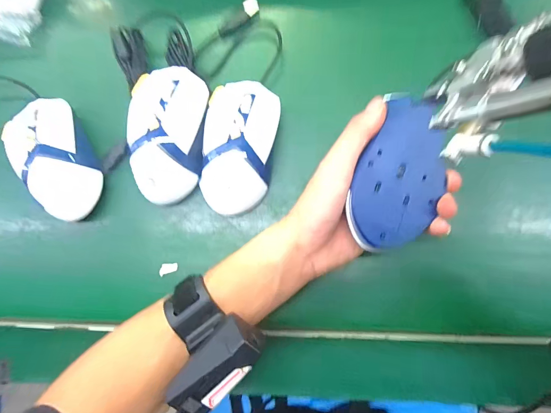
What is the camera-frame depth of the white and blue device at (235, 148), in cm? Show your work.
Edge pixels: (249, 80), (226, 215)
Physical size across the view ~ 12.8 cm
Size in the image = sqrt((249 - 226)**2 + (215 - 80)**2) = 137 px
Focal length ~ 320 px
Depth = focal length * physical size / size in the image = 320 * 12.8 / 137 = 29.9 cm
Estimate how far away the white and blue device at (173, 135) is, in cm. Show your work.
Edge pixels: (173, 66), (156, 204)
Physical size across the view ~ 13.0 cm
Size in the image = sqrt((173 - 156)**2 + (204 - 66)**2) = 139 px
Depth = focal length * physical size / size in the image = 320 * 13.0 / 139 = 29.9 cm
